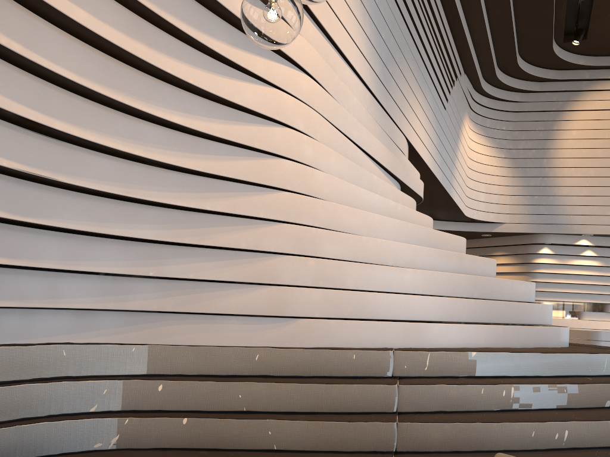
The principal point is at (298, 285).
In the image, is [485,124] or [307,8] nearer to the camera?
[307,8]

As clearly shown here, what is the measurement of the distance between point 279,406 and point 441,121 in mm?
5441

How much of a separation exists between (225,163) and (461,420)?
1925mm

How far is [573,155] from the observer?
990 cm

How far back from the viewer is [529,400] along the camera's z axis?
331 centimetres

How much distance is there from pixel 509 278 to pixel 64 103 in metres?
10.3

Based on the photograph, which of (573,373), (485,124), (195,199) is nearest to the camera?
(195,199)

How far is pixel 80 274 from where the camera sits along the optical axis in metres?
2.56

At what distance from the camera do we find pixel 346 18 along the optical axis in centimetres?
362

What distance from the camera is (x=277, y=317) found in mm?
3182

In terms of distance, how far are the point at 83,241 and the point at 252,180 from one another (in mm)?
923

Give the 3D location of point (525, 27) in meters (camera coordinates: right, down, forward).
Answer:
(3.65, -4.16, 8.46)

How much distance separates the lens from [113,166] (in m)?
2.40

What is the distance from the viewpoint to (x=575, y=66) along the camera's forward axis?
9713mm

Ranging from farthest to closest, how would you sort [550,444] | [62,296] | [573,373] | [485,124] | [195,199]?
[485,124], [573,373], [550,444], [195,199], [62,296]

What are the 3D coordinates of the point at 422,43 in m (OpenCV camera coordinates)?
(1.40, -2.73, 5.92)

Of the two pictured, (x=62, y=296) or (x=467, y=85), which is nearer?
(x=62, y=296)

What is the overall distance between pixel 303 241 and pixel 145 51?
4.27 ft

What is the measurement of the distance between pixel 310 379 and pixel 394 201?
1949 mm

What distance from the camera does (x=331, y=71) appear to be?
340 centimetres

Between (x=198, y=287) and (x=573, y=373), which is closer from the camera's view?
(x=198, y=287)

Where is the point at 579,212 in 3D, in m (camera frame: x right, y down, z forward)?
(5.25, -1.36, 9.84)

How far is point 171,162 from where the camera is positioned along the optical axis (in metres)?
2.54
